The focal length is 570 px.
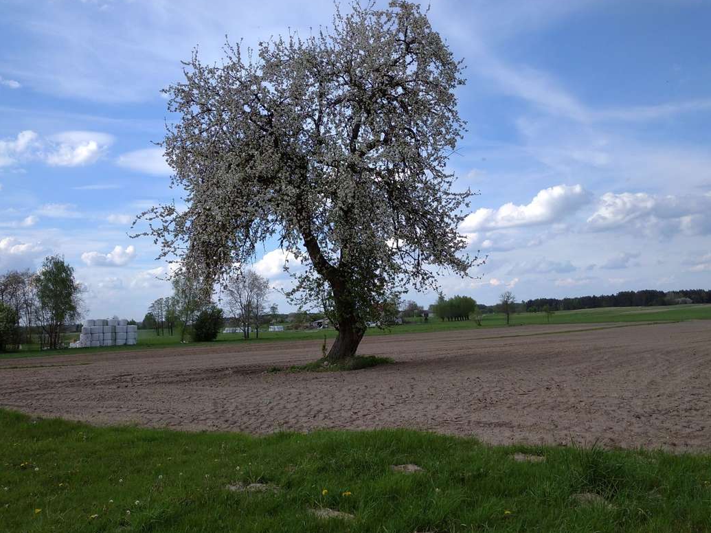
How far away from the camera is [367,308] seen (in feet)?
77.5

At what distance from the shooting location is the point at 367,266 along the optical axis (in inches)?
923

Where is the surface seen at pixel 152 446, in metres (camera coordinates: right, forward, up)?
(-3.39, 9.47, -3.00)

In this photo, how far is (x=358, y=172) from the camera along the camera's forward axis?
852 inches

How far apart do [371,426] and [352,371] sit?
1302 cm

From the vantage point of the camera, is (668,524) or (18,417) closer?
(668,524)

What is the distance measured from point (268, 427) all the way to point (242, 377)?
1260 centimetres

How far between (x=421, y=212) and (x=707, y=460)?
16578mm

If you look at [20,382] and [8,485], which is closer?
[8,485]

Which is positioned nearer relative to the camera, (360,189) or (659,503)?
(659,503)

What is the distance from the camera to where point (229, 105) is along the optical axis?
72.6ft

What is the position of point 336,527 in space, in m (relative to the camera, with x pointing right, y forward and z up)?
(-0.18, 5.48, -2.51)

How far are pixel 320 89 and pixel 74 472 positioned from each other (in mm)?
17812

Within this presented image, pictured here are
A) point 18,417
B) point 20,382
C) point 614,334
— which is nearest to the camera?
point 18,417

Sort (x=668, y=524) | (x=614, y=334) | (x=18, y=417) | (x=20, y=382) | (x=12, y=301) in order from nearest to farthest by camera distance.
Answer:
(x=668, y=524) → (x=18, y=417) → (x=20, y=382) → (x=614, y=334) → (x=12, y=301)

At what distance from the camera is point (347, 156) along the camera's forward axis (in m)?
20.9

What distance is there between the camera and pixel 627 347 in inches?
1346

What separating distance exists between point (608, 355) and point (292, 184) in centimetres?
1815

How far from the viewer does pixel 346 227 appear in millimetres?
21339

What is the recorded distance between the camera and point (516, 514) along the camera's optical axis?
18.2ft

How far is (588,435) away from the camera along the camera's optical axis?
9.63 meters

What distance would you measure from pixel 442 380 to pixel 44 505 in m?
13.9

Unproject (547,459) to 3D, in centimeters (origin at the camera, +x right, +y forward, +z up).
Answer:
(246, 732, -247)
